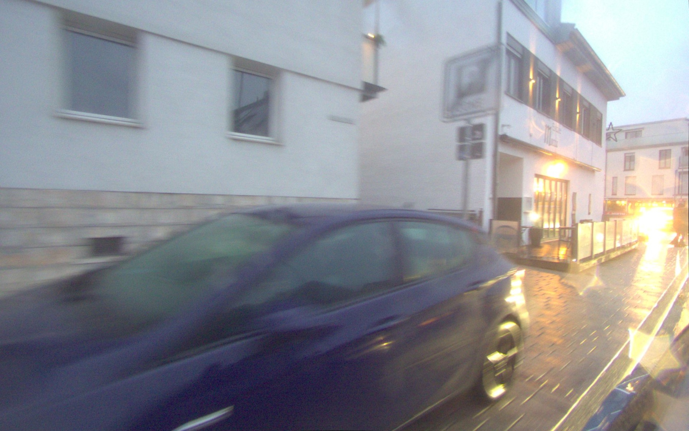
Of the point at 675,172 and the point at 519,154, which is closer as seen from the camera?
the point at 519,154

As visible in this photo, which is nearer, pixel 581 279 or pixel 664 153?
pixel 581 279

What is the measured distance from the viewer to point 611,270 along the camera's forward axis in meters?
8.47

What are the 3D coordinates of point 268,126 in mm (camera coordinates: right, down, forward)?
(-1189, -1354, 5901)

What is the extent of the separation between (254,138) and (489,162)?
6.76m

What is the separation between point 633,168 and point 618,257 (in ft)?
161

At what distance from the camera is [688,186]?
43.0 m

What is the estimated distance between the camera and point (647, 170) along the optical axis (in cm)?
4646

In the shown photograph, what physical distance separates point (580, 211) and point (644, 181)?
42.4 meters

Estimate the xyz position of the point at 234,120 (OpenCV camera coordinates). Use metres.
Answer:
(-1.59, -1.31, 5.35)

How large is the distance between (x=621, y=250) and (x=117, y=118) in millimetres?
13443

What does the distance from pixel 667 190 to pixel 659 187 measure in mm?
923

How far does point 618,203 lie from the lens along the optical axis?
5030 cm

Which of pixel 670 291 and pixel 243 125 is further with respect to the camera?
pixel 670 291

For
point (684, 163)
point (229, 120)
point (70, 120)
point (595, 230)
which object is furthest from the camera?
point (684, 163)

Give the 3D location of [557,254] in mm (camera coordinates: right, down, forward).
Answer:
(5615, 1077, 9182)

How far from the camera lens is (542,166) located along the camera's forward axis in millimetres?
12496

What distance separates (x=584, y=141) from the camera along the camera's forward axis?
53.1ft

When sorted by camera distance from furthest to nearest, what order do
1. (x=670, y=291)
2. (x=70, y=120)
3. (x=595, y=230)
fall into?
(x=595, y=230)
(x=670, y=291)
(x=70, y=120)

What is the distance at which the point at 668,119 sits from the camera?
45770mm

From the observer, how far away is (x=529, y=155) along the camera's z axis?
1164 centimetres

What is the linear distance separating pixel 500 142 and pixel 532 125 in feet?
7.99

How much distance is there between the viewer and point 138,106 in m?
4.64
